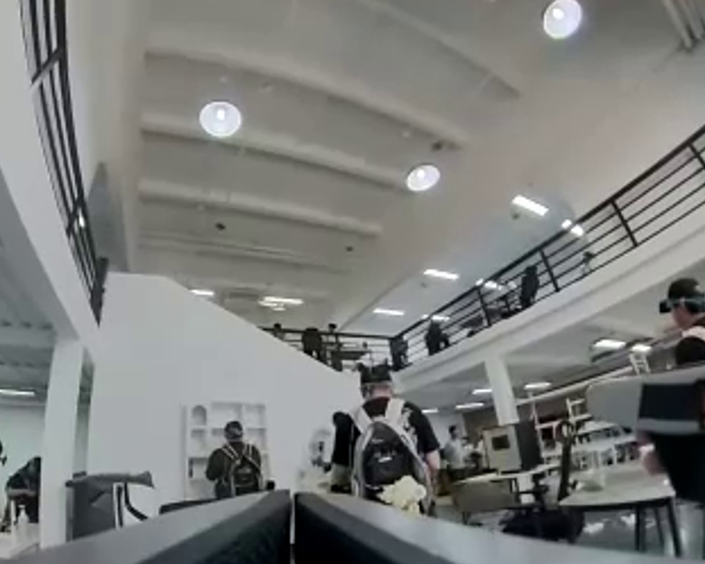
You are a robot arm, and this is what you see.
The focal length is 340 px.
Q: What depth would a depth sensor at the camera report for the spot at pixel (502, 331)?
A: approximately 5.61 metres
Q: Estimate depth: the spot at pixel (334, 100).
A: approximately 5.69 metres
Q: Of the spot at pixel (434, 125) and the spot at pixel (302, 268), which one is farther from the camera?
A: the spot at pixel (302, 268)
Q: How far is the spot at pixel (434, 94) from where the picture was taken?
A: approximately 5.78 metres
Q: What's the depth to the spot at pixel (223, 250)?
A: approximately 8.36 metres
